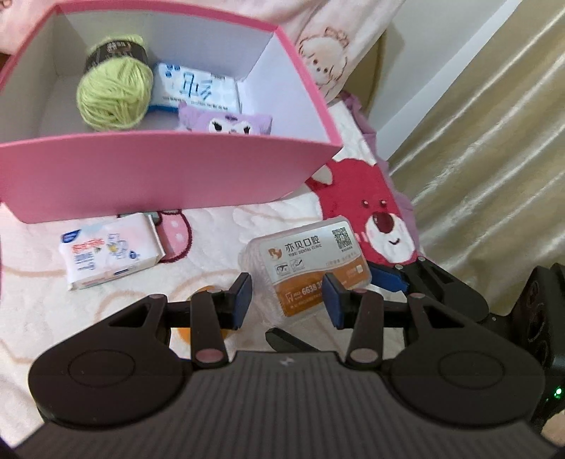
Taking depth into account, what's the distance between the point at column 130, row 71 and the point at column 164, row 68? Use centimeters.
8.7
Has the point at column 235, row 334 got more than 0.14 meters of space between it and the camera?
Yes
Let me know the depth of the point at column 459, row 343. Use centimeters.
5.8
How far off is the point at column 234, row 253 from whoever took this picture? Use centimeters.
23.6
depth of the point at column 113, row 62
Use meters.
0.164
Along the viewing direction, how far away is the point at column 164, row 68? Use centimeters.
24.8
